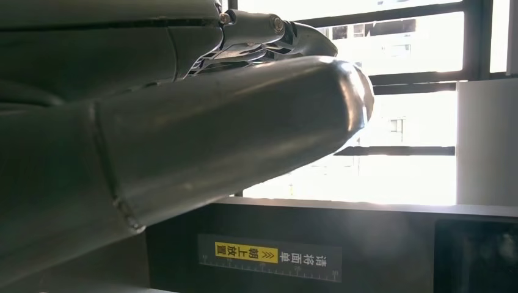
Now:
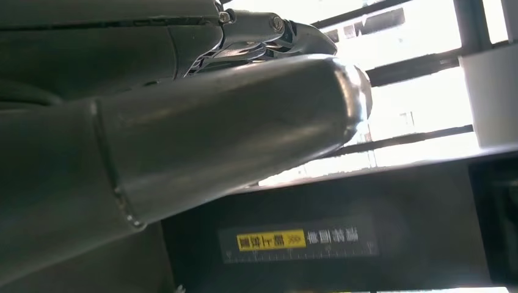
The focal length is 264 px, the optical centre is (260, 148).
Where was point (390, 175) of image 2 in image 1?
[366, 214]
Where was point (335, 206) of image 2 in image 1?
[310, 232]
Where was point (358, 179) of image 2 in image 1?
[336, 212]
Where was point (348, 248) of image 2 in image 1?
[315, 272]
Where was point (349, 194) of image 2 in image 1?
[325, 224]
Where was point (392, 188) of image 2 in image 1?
[365, 226]
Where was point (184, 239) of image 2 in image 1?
[164, 236]
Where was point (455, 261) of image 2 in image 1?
out of view
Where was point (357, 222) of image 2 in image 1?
[328, 251]
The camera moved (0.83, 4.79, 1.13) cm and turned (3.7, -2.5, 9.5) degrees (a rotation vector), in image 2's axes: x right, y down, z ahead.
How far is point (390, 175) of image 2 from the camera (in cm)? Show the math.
In image 1: (366, 214)
Lens distortion: small
Corrected for the turn = (366, 214) rotated by (-3.7, 2.5, -9.5) degrees = (393, 214)
Shift in y = 214 - 175 = 39 px
Pixels from centre = 214 - 148 = 66 px
Depth = (focal length · move down - pixels from centre · move ahead) / shift = (264 · 4.79 - 66 · 1.13) / 39 = (1264.56 - 74.58) / 39 = 1189.98 / 39 = 30.5 cm
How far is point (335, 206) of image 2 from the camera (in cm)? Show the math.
In image 1: (310, 232)
Lens distortion: small
Corrected for the turn = (310, 232) rotated by (-3.7, 2.5, -9.5) degrees = (338, 241)
Shift in y = 241 - 206 = 35 px
Pixels from centre = 241 - 148 = 93 px
Depth = (focal length · move down - pixels from centre · move ahead) / shift = (264 · 4.79 - 93 · 1.13) / 35 = (1264.56 - 105.09) / 35 = 1159.47 / 35 = 33.1 cm
